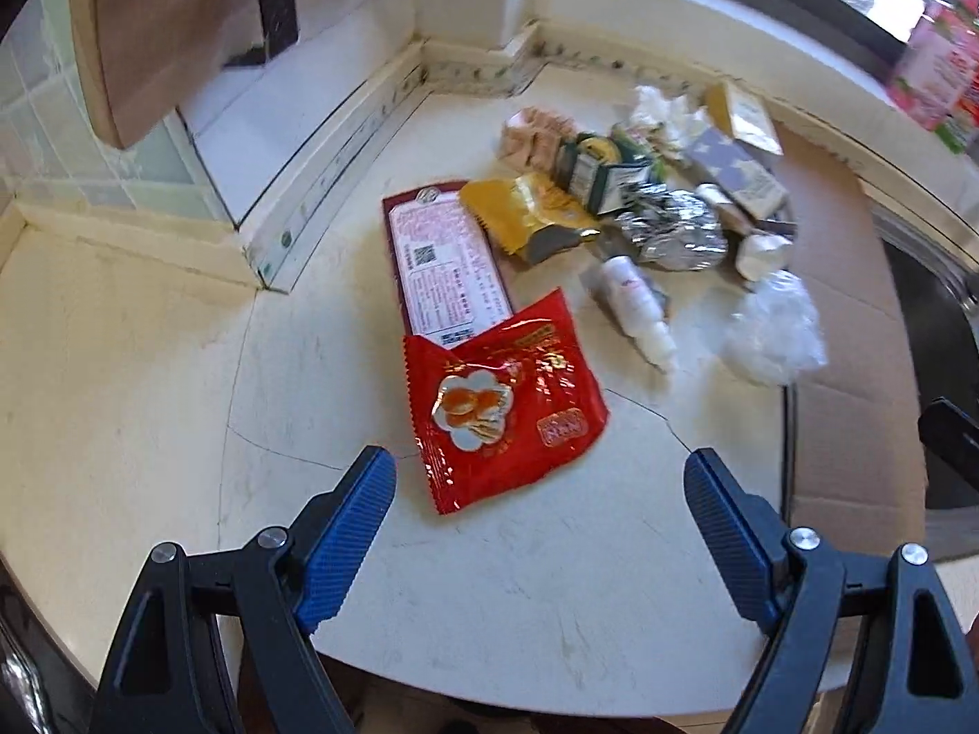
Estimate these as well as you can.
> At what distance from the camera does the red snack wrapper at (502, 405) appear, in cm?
19.5 centimetres.
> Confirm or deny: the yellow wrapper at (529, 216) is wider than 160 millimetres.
Nope.
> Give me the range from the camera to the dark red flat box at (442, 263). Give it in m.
0.229 metres.
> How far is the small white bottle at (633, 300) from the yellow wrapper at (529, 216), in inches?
2.9 inches.
